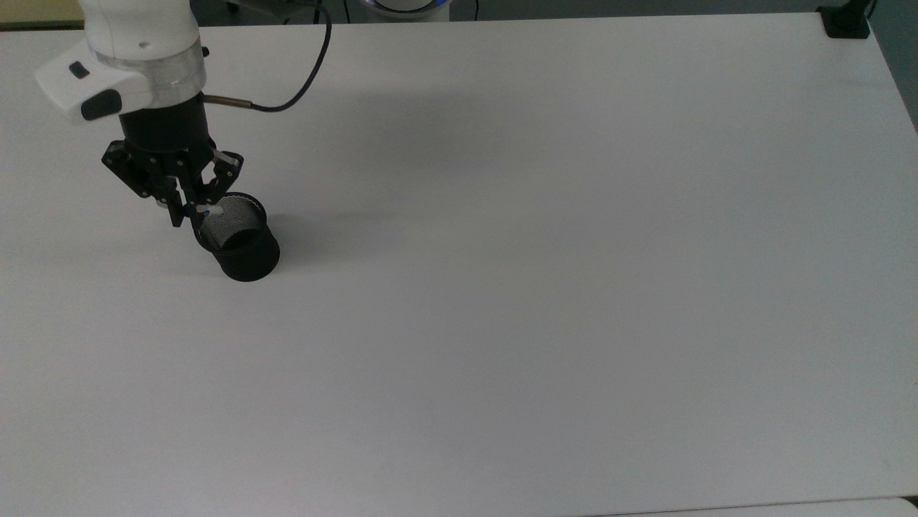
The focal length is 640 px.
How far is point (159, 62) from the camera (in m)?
0.514
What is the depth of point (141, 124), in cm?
56.1
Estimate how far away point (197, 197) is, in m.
0.661
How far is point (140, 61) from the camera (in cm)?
50.7
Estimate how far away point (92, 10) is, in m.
0.480
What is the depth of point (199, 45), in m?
0.545
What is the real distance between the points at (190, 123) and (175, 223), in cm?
15.4
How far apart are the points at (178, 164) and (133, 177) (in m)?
0.061
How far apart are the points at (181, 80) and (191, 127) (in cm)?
5.6
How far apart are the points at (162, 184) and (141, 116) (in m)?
0.102
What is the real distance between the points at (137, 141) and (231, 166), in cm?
8.9
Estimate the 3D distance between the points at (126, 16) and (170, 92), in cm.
7.1
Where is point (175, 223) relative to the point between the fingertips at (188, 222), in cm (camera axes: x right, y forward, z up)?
-0.8, -1.4, -0.2
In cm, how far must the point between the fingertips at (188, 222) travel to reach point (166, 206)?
3.4
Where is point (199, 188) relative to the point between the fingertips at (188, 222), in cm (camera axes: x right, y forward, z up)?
2.6, -3.3, 3.4
